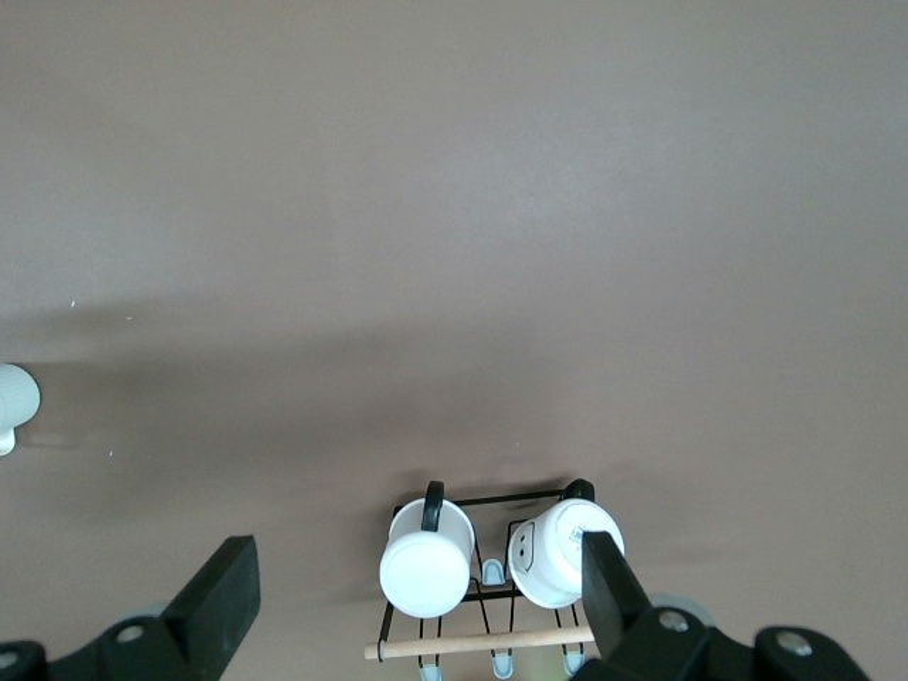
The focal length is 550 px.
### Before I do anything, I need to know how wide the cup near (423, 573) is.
Close to 8.8 centimeters.

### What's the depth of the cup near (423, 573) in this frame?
About 53.5 centimeters.

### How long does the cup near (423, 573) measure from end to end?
About 13.3 centimeters, I think.

